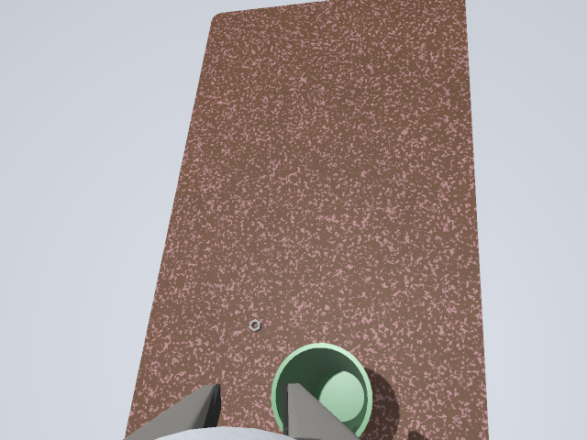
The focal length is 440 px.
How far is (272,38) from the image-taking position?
1.757ft

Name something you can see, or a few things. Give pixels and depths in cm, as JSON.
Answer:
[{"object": "cup", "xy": [327, 383], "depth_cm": 37.3}, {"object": "nut", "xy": [259, 325], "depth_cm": 40.4}]

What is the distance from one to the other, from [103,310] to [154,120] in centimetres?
23.1

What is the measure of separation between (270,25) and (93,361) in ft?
1.421

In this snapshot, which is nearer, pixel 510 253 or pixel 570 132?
pixel 510 253

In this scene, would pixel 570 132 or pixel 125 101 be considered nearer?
pixel 570 132

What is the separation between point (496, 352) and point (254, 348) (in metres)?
0.207

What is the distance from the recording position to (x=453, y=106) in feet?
1.462

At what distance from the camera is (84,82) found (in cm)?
58.6

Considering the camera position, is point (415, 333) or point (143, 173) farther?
point (143, 173)

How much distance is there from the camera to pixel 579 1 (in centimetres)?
45.9

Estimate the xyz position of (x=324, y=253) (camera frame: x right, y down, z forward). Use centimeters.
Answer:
(2.9, 3.2, 42.0)

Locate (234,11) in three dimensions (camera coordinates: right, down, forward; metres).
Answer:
(-0.077, -0.270, 0.567)

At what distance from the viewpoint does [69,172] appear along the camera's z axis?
53.4 cm

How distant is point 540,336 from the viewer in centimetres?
35.5

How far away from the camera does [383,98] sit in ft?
1.535

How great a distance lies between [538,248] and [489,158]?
0.097m

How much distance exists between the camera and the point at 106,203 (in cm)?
50.4
